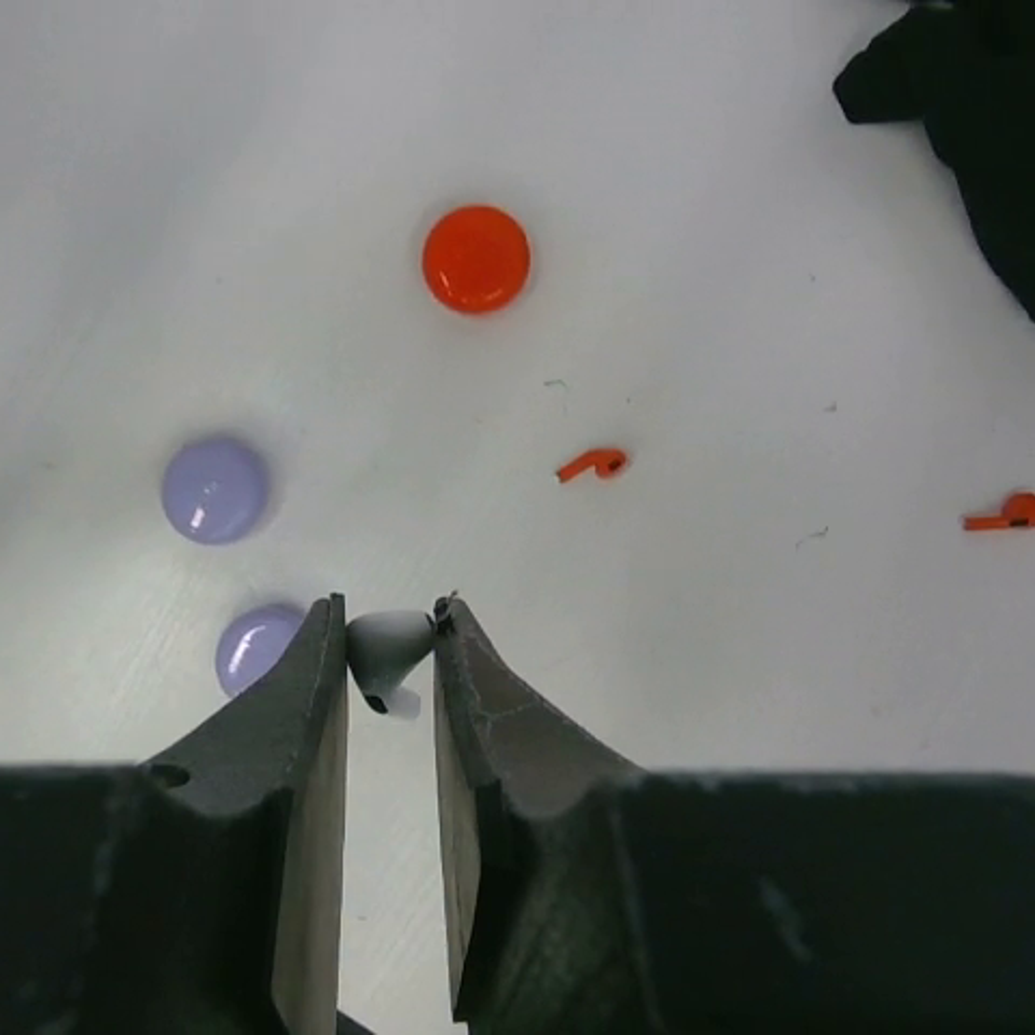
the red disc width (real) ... 4.7 cm
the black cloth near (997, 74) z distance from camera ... 32.4 cm
